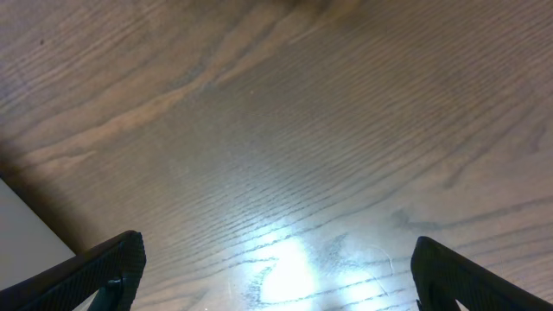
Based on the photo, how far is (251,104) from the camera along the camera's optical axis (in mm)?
258

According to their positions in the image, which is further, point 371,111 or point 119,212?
point 119,212

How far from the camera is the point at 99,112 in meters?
0.273

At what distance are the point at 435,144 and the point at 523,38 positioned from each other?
107 millimetres

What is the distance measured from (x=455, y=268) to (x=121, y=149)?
288 millimetres

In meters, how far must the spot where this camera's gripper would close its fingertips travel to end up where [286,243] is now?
0.193

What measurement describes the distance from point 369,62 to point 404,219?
149mm

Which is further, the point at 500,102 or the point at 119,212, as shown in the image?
the point at 119,212

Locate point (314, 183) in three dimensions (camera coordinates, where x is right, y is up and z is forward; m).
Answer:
(0.038, -0.028, 0.266)

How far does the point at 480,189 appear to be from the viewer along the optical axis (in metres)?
0.252

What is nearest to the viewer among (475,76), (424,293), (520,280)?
(424,293)

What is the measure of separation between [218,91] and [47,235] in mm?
232

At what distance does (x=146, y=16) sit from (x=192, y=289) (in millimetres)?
276

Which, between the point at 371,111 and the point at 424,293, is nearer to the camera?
the point at 424,293

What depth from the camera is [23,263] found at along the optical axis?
0.254m

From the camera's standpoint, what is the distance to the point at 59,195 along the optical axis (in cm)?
29.4

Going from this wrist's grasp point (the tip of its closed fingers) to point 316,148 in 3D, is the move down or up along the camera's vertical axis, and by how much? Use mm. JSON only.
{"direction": "up", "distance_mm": 41}

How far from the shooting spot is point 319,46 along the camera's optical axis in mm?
244

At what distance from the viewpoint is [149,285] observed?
0.303 metres

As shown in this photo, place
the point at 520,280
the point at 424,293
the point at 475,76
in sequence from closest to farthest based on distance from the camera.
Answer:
the point at 424,293 < the point at 475,76 < the point at 520,280

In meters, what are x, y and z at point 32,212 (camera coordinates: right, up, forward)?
(-0.250, -0.060, 0.287)

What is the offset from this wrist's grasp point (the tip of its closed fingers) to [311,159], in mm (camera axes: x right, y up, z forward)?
(35, 30, 167)

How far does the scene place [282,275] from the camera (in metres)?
0.286

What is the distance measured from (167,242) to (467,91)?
31.8 centimetres

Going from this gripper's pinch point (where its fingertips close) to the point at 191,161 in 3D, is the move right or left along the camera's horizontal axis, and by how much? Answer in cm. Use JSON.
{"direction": "left", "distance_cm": 8.0}

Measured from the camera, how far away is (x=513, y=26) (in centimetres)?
22.7

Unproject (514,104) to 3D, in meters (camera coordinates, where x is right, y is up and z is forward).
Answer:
(0.205, 0.043, 0.237)
